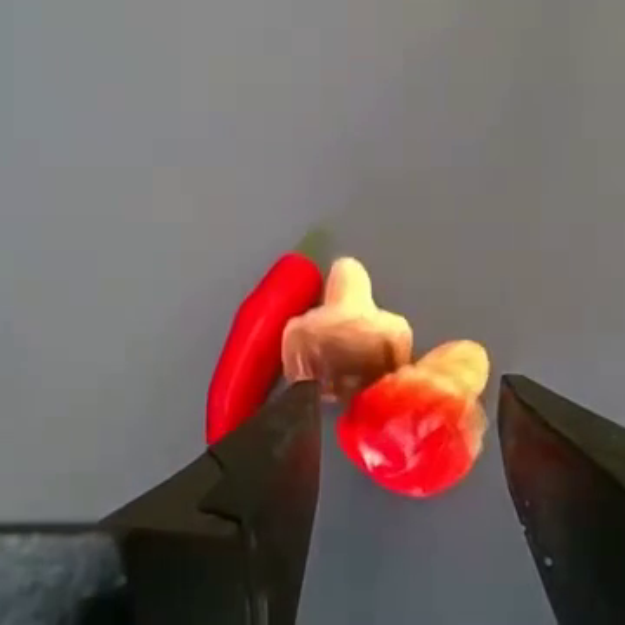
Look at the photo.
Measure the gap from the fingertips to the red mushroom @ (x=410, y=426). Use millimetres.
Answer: 6 millimetres.
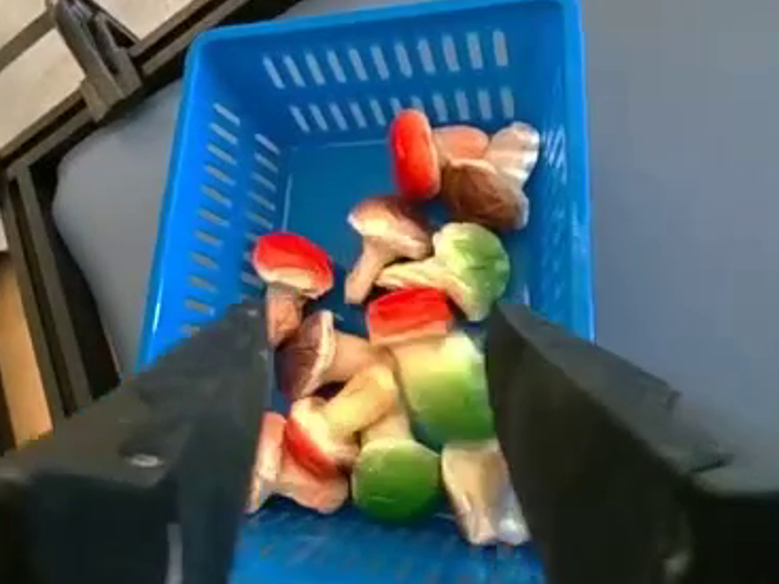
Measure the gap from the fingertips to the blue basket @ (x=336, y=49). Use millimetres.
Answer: 113 millimetres.
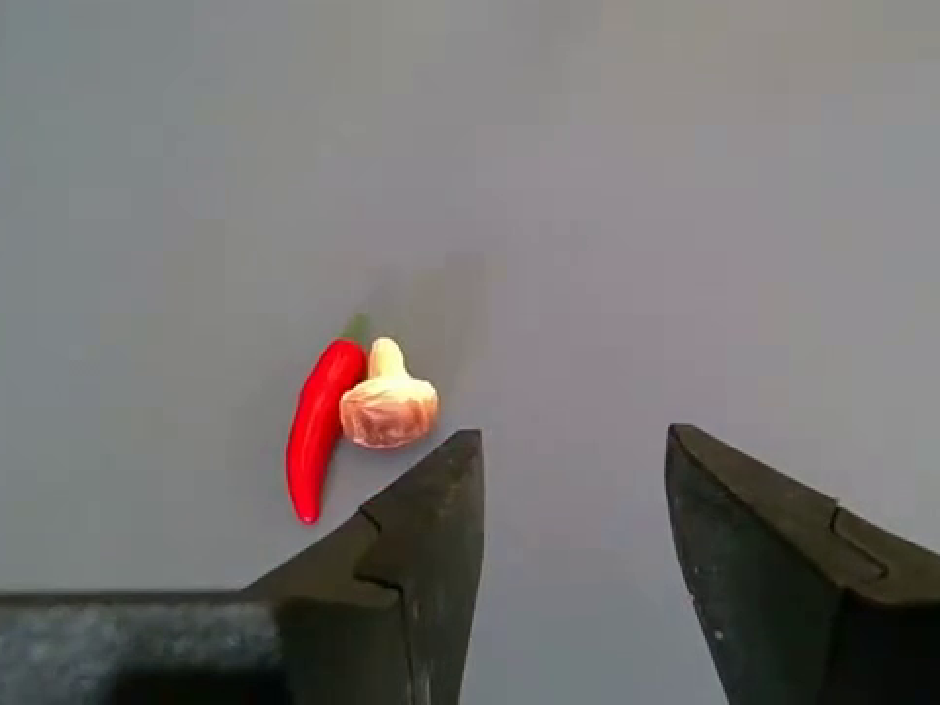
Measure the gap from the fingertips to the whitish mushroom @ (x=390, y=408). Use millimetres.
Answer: 81 millimetres.
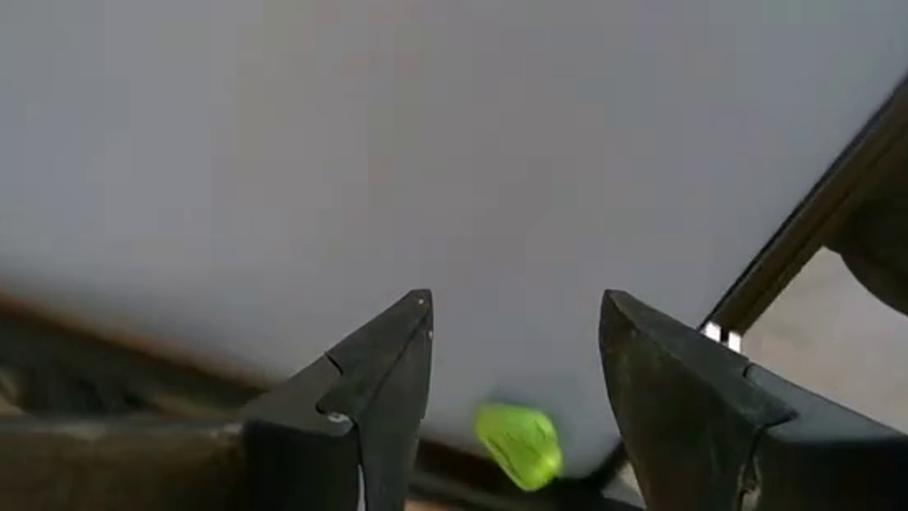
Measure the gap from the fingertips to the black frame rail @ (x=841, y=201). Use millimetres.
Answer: 174 millimetres.
